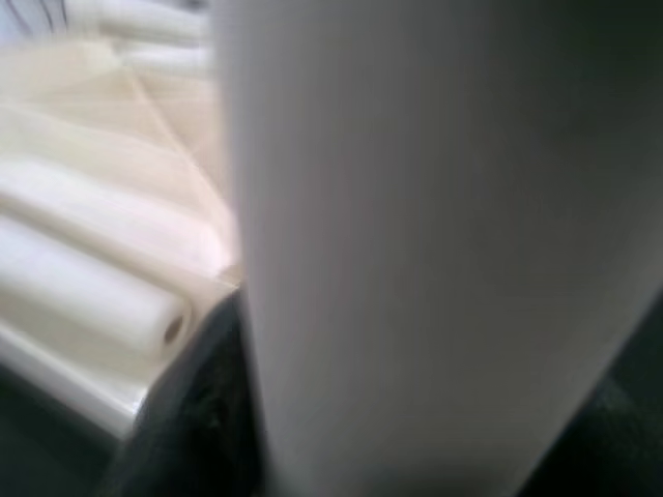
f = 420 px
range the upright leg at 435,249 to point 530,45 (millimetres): 21
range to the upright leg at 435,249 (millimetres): 46
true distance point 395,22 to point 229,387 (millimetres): 49
